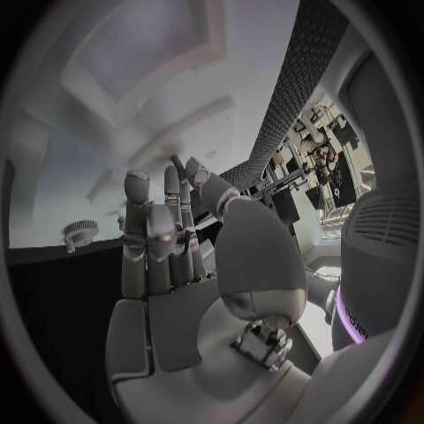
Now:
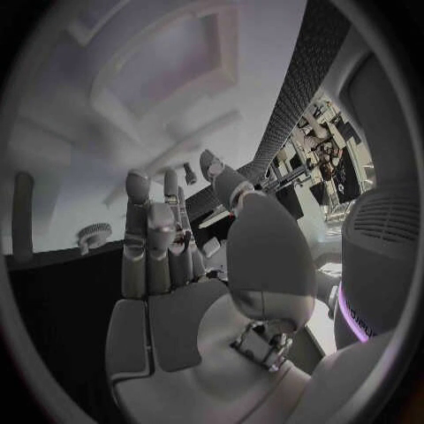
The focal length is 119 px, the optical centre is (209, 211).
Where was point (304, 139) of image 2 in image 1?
[300, 143]
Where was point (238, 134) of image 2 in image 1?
[232, 127]
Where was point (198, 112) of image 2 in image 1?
[186, 97]
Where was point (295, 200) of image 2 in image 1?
[291, 203]
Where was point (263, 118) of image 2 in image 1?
[260, 111]
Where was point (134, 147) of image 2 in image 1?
[116, 134]
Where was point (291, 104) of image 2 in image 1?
[290, 99]
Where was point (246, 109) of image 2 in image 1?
[241, 98]
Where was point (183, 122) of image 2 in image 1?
[169, 107]
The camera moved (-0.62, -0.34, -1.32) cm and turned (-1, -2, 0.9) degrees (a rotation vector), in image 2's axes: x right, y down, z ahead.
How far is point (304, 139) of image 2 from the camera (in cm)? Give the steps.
Match in image 1: (300, 143)
Lens distortion: too large to triangulate
Depth ≈ 184.9 cm
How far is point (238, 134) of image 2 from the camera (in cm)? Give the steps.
Match in image 1: (232, 127)
Lens distortion: too large to triangulate
Depth ≈ 13.1 cm
